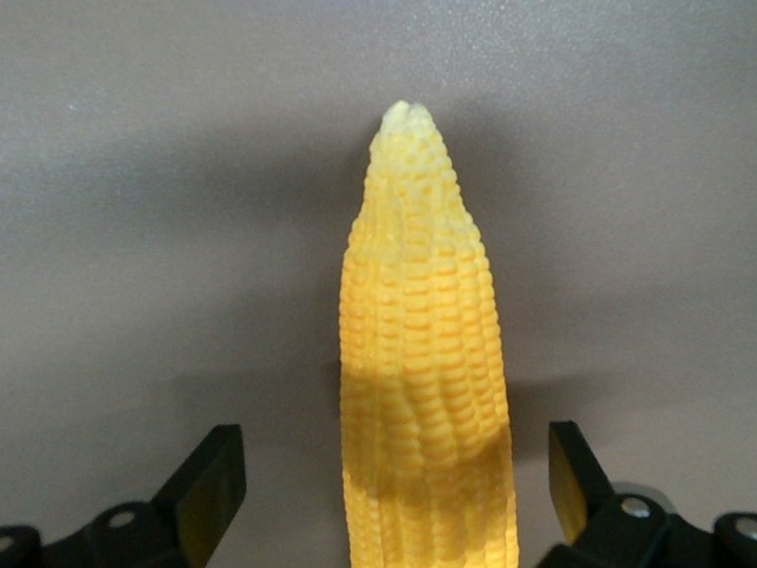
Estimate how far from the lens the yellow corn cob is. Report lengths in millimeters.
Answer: 133 mm
